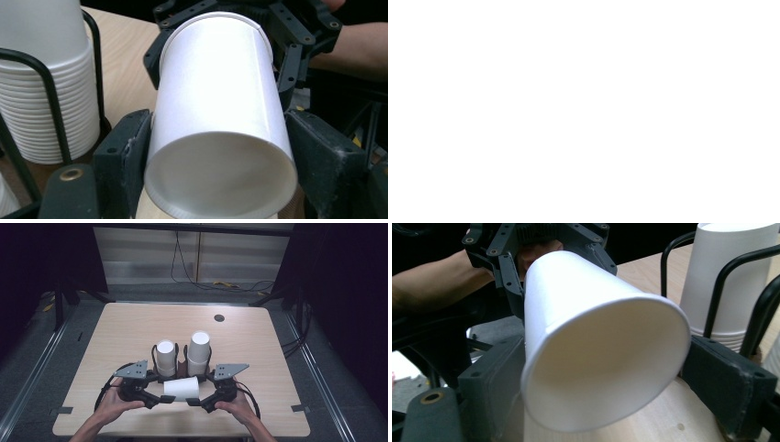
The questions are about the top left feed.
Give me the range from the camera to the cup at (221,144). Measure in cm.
7
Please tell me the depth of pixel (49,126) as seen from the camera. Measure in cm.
19
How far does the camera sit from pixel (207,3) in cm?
18
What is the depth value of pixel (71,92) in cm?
18
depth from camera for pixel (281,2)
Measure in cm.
18
